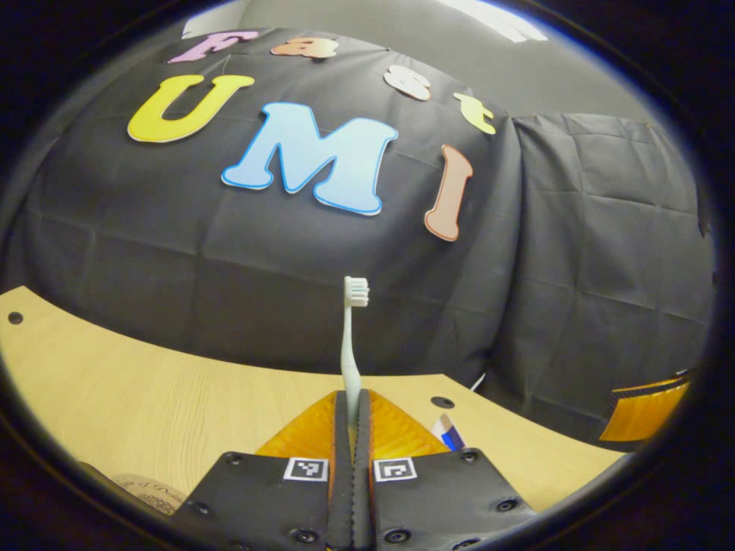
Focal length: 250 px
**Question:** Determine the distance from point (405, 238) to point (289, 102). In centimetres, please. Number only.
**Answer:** 56.8

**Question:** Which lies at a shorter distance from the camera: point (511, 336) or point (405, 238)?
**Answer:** point (405, 238)

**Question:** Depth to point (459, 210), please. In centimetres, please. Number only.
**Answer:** 73.3

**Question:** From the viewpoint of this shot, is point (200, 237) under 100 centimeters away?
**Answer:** yes

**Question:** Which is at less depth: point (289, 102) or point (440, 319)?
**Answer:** point (289, 102)

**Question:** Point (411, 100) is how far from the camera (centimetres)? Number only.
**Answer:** 65.1

